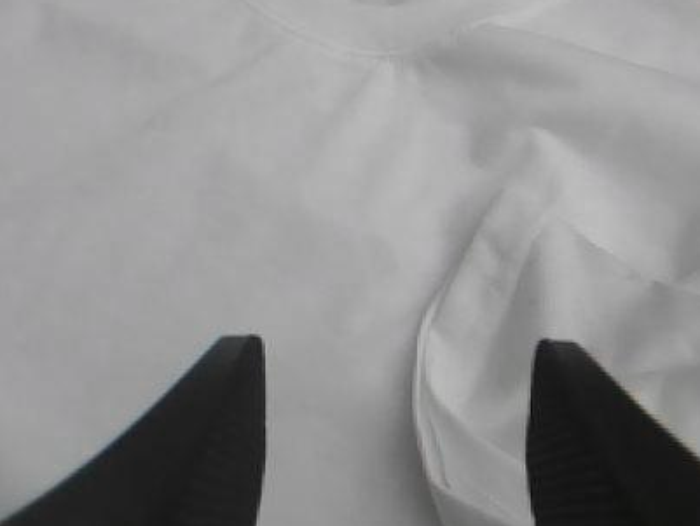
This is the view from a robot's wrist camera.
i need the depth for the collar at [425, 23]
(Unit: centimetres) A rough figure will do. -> Around 33 centimetres
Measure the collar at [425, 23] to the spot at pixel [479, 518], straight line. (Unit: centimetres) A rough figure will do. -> Around 18 centimetres
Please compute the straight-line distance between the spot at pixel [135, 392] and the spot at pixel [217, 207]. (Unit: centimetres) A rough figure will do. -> Around 7 centimetres
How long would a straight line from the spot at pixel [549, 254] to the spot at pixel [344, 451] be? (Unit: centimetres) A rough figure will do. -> Around 10 centimetres
